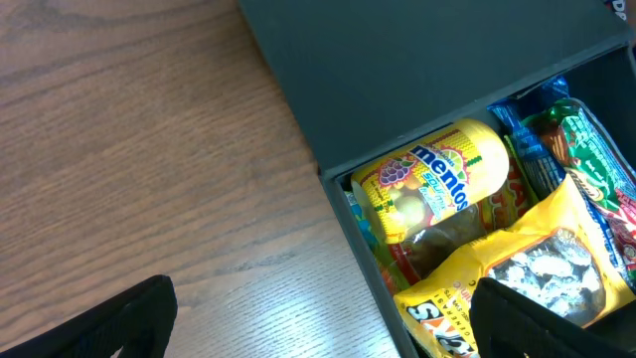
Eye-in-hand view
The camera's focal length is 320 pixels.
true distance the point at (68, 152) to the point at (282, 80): 0.181 meters.
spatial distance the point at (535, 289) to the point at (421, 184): 0.104 meters.
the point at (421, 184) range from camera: 0.192 meters.
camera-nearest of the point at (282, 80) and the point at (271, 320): The point at (282, 80).
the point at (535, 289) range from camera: 0.205 meters.
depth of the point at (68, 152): 0.246 meters.
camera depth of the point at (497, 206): 0.238 meters.
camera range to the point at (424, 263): 0.235 meters.
